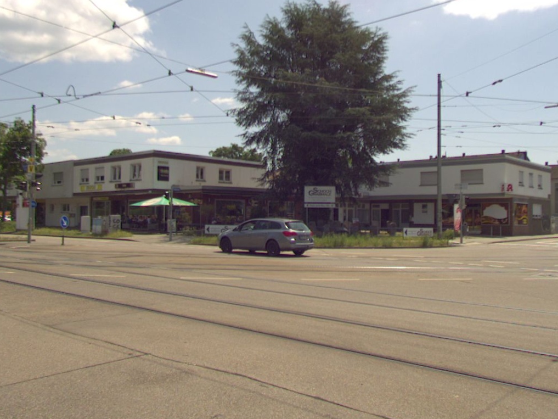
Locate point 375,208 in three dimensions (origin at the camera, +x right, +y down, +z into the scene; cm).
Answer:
(1052, -5, 5980)

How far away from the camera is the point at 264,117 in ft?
149

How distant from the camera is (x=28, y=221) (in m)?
48.9

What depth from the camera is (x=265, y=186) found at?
163 ft

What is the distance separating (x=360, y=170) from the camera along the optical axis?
45.0 metres

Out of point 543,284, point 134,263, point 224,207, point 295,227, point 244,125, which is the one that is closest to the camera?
point 543,284

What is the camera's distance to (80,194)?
58.5 m

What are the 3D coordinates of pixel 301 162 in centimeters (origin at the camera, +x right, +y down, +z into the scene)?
(168, -345, 4087)

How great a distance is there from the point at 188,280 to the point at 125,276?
5.34 feet

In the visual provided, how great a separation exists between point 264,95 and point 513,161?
928 inches

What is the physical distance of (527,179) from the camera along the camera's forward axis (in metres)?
53.0

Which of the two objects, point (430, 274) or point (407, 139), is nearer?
point (430, 274)

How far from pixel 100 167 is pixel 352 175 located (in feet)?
82.9

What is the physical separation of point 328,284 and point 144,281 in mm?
3835

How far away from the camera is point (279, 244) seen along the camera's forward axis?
69.6ft

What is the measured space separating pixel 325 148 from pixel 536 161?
1032 inches

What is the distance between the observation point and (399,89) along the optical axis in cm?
4028

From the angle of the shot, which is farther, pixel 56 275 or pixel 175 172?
pixel 175 172

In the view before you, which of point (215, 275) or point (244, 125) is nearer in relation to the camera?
point (215, 275)

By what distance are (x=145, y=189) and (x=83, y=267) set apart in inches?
1494

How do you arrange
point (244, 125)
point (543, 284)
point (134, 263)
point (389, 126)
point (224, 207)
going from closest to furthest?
point (543, 284), point (134, 263), point (389, 126), point (244, 125), point (224, 207)

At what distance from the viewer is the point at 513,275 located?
43.2 feet

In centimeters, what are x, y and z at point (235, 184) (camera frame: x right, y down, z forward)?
(-383, -211, 4778)
